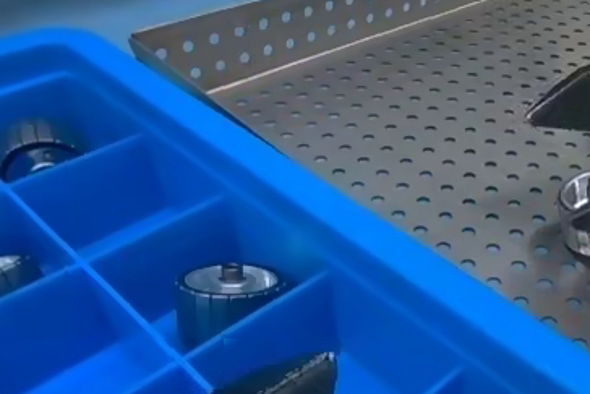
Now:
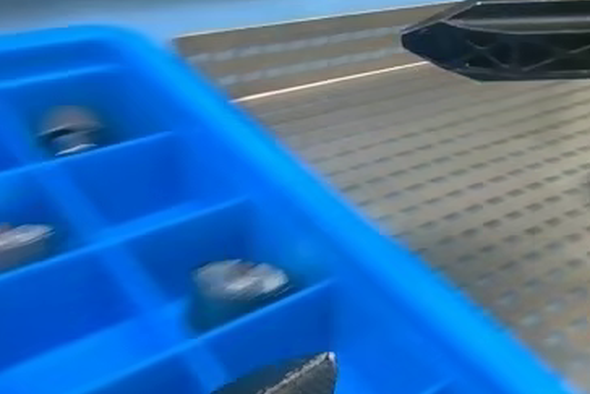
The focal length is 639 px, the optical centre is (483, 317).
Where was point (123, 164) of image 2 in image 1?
[91, 176]
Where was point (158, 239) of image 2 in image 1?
[136, 251]
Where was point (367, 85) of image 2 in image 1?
[340, 60]
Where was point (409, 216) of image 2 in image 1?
[401, 193]
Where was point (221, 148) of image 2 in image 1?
[190, 145]
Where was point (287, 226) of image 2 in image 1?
[271, 220]
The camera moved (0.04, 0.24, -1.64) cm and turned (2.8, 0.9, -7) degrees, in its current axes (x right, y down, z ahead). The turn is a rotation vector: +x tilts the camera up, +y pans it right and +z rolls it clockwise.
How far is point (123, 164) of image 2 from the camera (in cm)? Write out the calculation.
Same point in image 1: (91, 176)
Lens distortion: too large to triangulate
Estimated depth ≈ 25.9 cm
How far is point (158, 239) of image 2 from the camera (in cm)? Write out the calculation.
Same point in image 1: (136, 251)
Lens distortion: small
Without the rotation = (136, 251) rotated by (-2.8, -0.9, 7) degrees = (134, 239)
Disparity in x = 134 − 158 = -24 px
Pixels from centre = 134 − 483 = -349 px
Depth = (focal length × move right − pixels from centre × move ahead) / disparity = (639 × 0.04 − (-349) × (-1.64)) / (-24) = (25.56 − 572.36) / (-24) = -546.8 / (-24) = 22.8 cm
